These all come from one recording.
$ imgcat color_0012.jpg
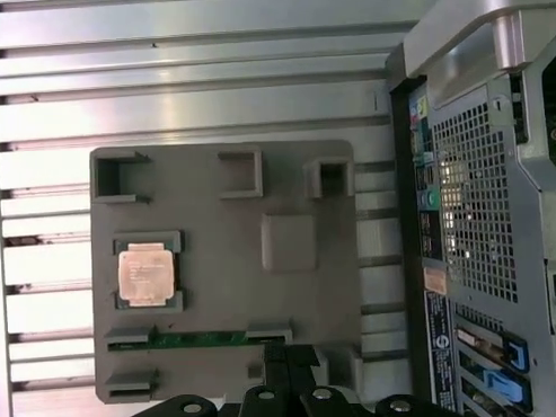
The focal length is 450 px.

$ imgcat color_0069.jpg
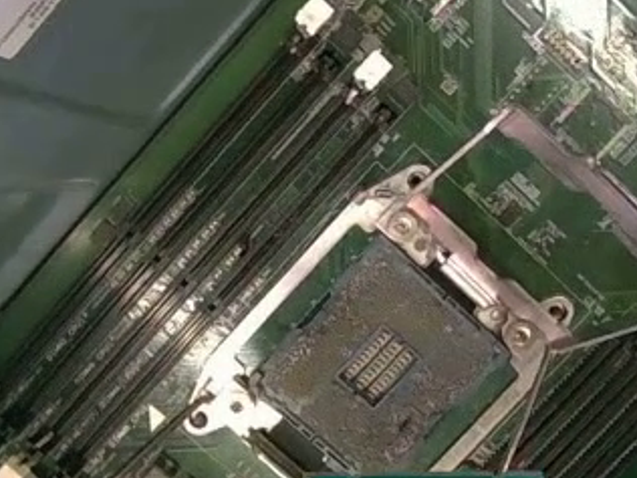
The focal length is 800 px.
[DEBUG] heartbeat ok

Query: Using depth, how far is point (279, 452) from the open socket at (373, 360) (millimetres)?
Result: 39
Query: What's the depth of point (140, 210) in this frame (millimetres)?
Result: 230
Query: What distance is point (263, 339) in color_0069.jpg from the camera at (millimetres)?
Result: 233
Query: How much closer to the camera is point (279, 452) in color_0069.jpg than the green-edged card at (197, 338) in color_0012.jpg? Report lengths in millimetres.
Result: 118
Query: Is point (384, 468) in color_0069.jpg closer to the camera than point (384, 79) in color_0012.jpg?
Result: yep
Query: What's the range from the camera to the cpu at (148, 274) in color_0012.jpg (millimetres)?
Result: 347
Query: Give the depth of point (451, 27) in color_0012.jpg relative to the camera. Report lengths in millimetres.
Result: 252
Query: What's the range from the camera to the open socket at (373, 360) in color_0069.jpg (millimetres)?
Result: 231
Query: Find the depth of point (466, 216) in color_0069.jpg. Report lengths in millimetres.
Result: 230
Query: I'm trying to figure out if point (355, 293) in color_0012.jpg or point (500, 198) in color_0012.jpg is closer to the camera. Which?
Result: point (500, 198) in color_0012.jpg
